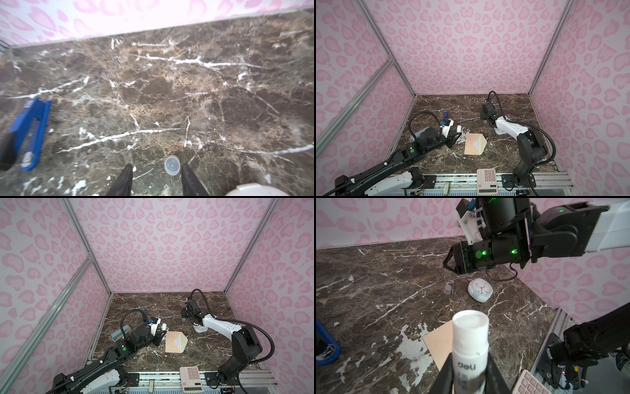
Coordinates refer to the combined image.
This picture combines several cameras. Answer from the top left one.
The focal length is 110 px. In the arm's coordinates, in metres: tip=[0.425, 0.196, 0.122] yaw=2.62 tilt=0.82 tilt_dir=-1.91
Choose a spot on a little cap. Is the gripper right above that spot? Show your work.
Little cap: at (172, 165)
Spot straight below the gripper: (167, 148)
Gap right in the picture ≈ 0.009 m
Gap up in the picture ≈ -0.025 m
Picture right, in the arm's axes = (cos(yaw), sin(yaw)) = (cos(2.62), sin(2.62)) = (-0.867, 0.498)
Picture up, in the arm's axes = (-sin(yaw), cos(yaw)) = (-0.498, -0.867)
Move = gap right * picture right + gap up * picture up = 0.009 * (-0.867, 0.498) + (-0.025) * (-0.498, -0.867) = (0.005, 0.026) m
Target = tip + move = (0.425, 0.196) + (0.005, 0.026) = (0.430, 0.222) m
Length of the move = sqrt(0.005^2 + 0.026^2) = 0.026 m
Lined up (within 0.02 m)? 0.026 >= 0.02, so no
